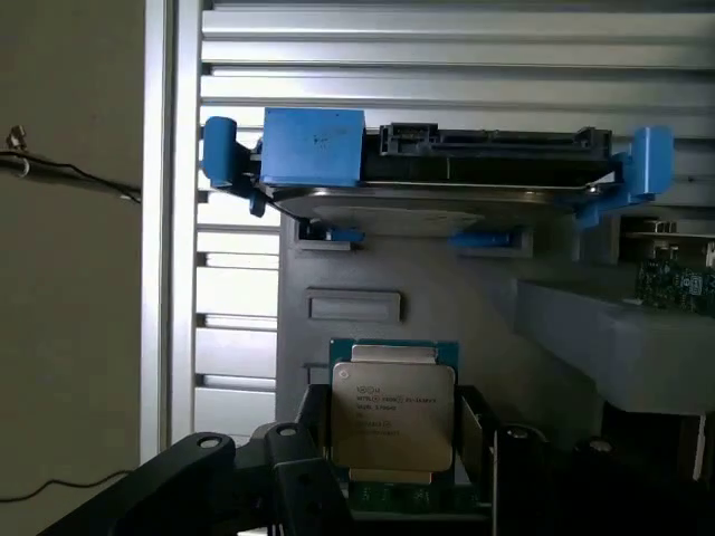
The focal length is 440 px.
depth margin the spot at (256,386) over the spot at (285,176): 17 cm
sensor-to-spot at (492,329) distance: 26 cm
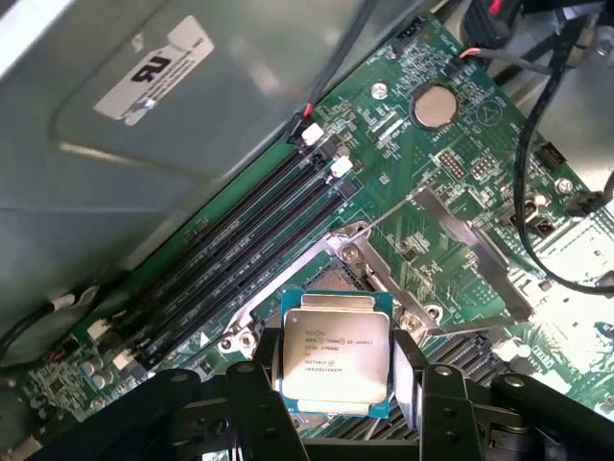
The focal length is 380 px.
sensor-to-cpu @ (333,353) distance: 14 cm
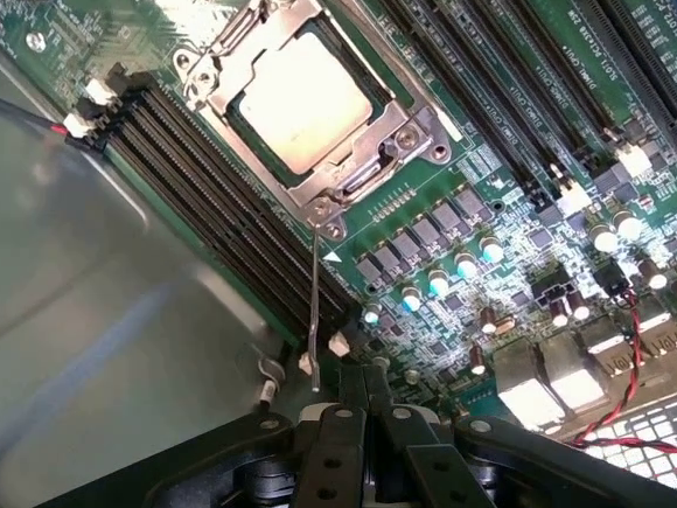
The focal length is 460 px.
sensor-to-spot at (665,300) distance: 18 cm
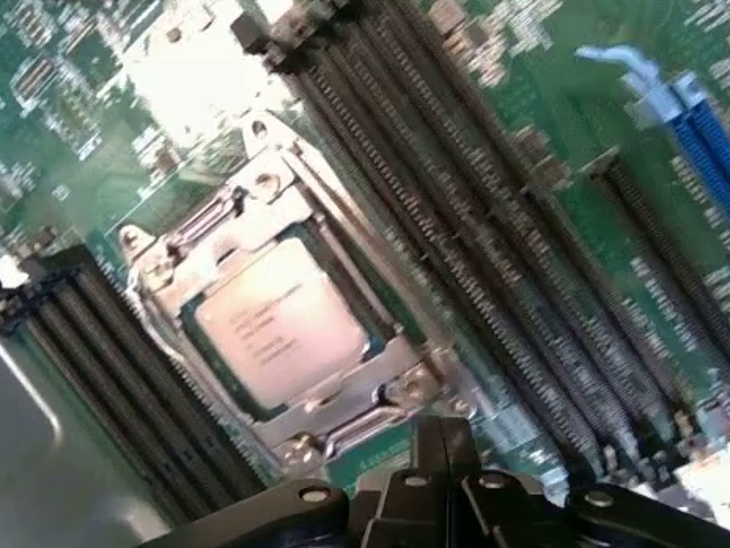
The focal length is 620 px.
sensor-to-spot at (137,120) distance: 18 cm
